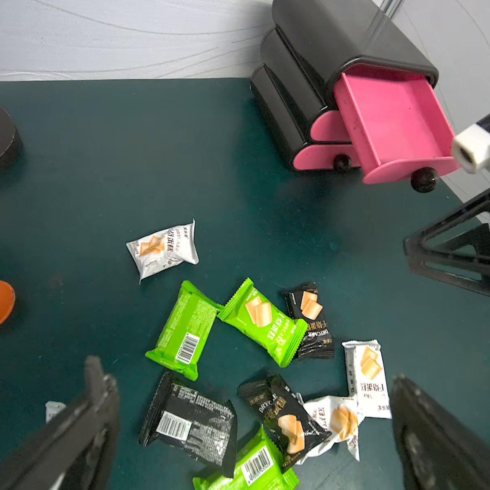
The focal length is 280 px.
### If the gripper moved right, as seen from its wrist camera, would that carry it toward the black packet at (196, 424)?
No

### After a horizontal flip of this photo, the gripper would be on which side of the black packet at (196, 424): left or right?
Left

